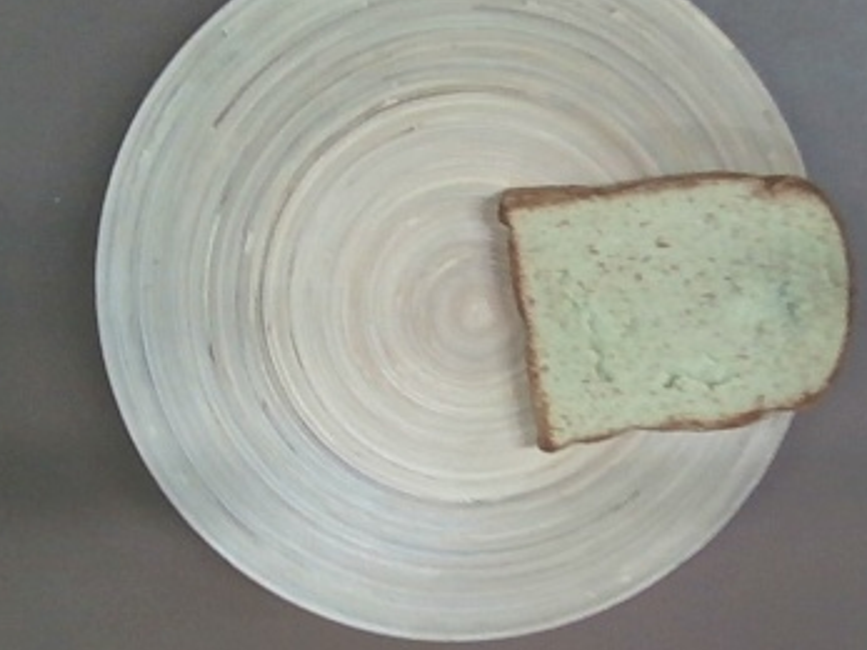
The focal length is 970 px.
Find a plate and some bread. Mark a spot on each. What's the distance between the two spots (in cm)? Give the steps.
Plate: pixel (313, 308), depth: about 41.9 cm
Bread: pixel (678, 308), depth: about 42.1 cm
Gap in the image plane: about 15.8 cm
Depth gap = 42.1 - 41.9 = 0.2 cm
Distance = sqrt(gap in the image plane^2 + depth gap^2) = sqrt(15.8^2 + 0.2^2) = 15.8 cm
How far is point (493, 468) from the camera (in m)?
0.46
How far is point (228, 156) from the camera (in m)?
0.38
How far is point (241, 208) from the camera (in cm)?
39.0
